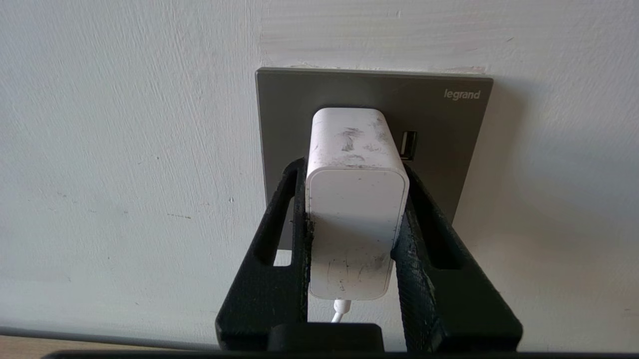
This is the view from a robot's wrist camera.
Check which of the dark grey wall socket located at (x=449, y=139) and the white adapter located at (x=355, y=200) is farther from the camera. dark grey wall socket
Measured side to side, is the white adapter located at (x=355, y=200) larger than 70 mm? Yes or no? No
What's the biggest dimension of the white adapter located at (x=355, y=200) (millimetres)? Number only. 72
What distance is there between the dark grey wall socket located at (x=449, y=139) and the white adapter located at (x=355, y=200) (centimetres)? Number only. 6.2
